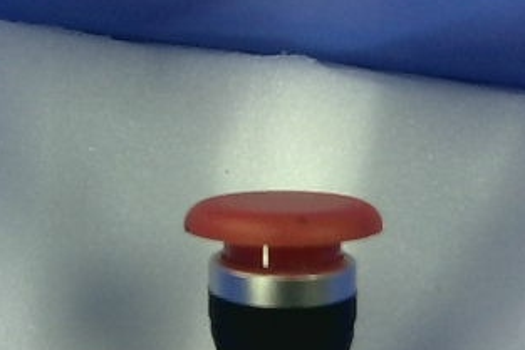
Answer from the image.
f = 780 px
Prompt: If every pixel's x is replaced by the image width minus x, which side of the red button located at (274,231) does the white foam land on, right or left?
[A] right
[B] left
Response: [A] right

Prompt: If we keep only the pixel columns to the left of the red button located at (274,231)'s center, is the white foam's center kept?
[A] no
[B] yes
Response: [B] yes

